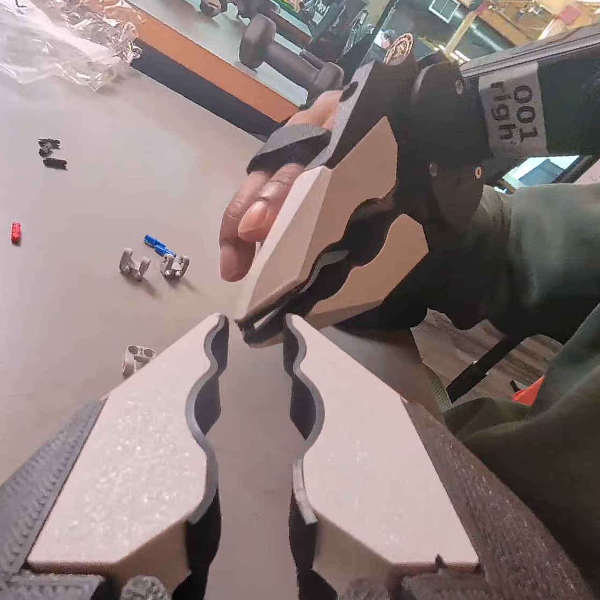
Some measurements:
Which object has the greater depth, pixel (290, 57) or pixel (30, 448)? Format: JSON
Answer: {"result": "pixel (290, 57)"}
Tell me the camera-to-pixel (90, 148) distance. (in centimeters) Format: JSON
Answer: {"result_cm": 37.7}
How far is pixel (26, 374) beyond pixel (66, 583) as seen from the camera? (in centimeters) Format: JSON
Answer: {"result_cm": 12.4}
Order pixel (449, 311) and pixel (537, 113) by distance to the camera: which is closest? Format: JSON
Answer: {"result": "pixel (537, 113)"}
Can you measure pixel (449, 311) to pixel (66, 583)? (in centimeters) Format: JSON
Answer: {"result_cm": 41.2}
